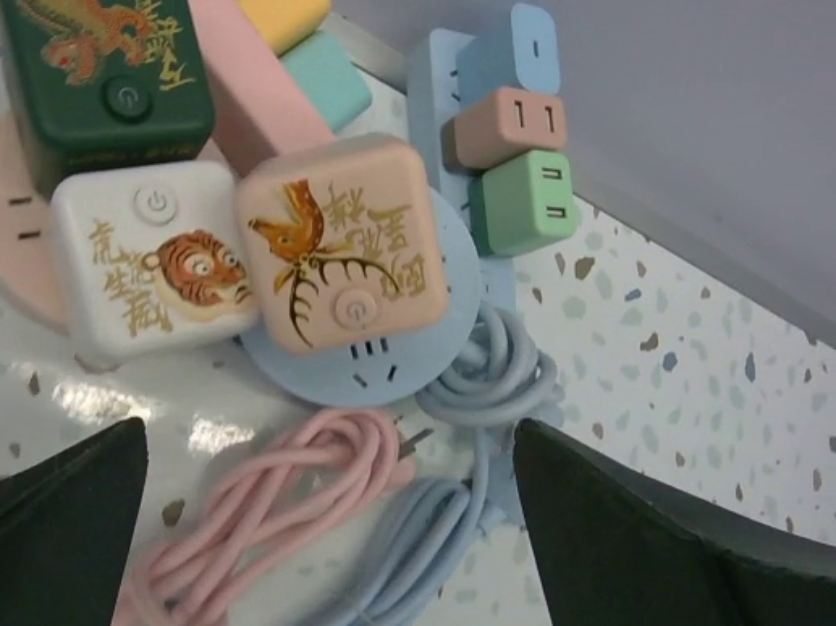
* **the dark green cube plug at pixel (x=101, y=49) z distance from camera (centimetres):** 18.7
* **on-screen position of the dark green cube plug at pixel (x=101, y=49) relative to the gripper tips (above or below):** above
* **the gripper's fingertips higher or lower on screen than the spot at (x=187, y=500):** higher
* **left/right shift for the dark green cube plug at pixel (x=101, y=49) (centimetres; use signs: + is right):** -6.8
